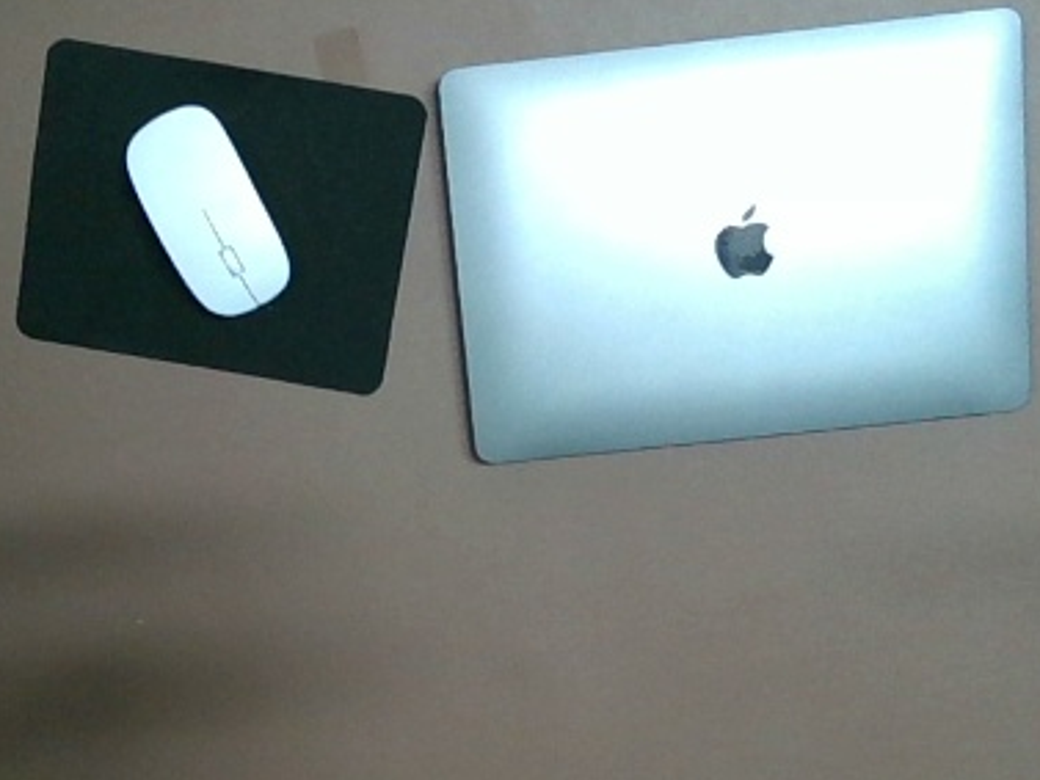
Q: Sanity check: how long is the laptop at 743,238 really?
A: 30.3 centimeters
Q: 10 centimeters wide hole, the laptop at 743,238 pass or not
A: No
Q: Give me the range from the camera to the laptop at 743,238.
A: 57.0 centimeters
